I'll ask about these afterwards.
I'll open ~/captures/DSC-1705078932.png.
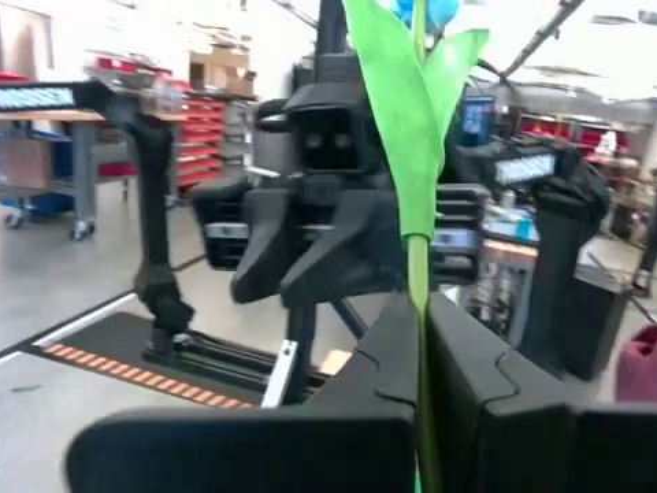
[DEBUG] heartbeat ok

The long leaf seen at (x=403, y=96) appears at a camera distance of 0.11 m.
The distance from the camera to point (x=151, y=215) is 0.74 m.
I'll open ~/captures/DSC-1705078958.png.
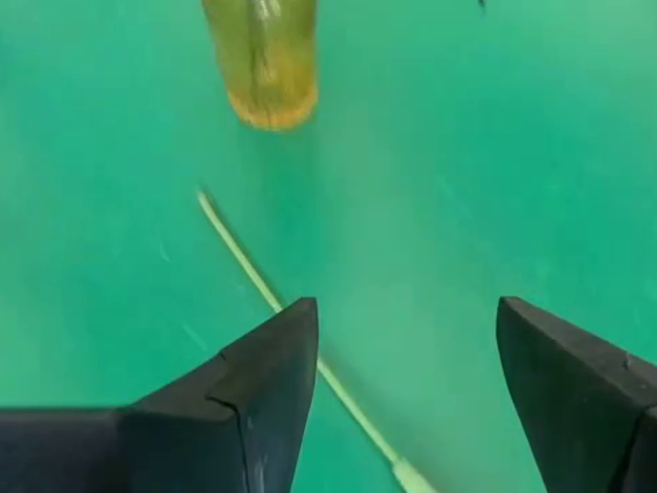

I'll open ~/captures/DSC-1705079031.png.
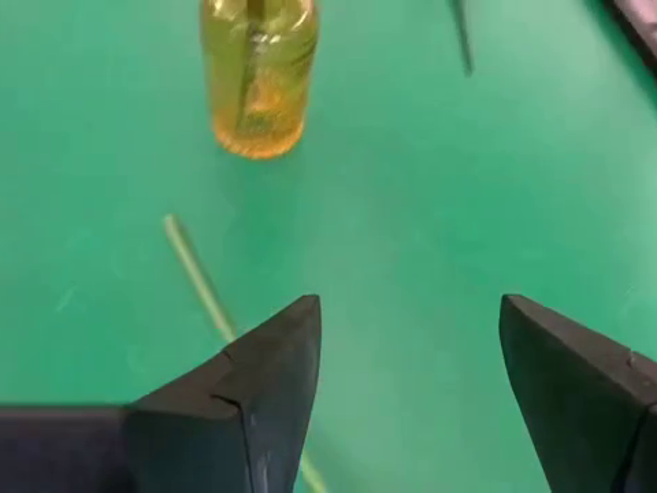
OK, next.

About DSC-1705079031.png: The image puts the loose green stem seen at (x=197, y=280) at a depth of 0.26 m.
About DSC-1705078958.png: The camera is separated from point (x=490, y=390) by 0.24 m.
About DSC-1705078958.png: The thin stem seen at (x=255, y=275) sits 0.27 m from the camera.
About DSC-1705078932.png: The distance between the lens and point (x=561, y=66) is 4.43 m.
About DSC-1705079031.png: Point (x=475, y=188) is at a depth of 0.32 m.
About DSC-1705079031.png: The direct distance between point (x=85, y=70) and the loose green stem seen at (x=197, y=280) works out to 0.18 m.
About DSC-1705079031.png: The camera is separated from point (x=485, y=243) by 0.30 m.
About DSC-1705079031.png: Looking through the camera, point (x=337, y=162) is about 0.32 m away.
